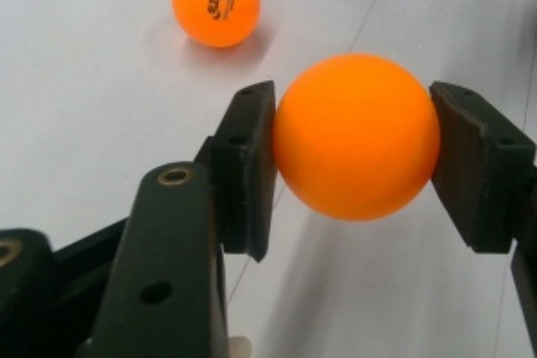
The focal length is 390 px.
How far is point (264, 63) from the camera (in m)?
0.19
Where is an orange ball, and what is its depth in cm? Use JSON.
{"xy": [355, 127], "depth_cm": 7.1}
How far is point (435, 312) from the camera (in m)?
0.14
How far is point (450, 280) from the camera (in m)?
0.14
